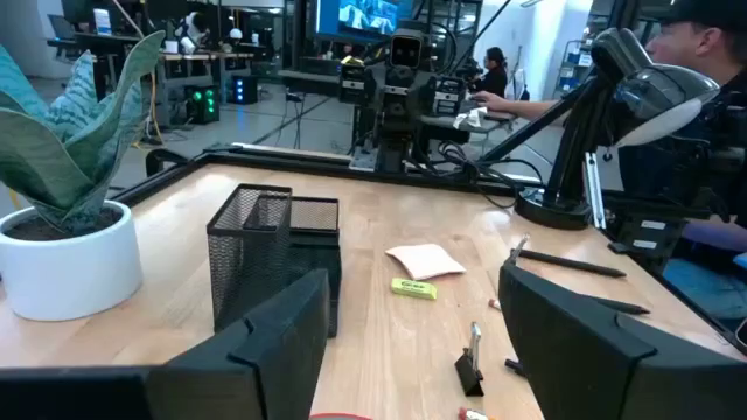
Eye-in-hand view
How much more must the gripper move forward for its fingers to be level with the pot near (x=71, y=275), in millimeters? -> 176 millimeters
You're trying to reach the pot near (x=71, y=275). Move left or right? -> left
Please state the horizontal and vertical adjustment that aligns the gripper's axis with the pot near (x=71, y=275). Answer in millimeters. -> 263 millimeters left, 99 millimeters down
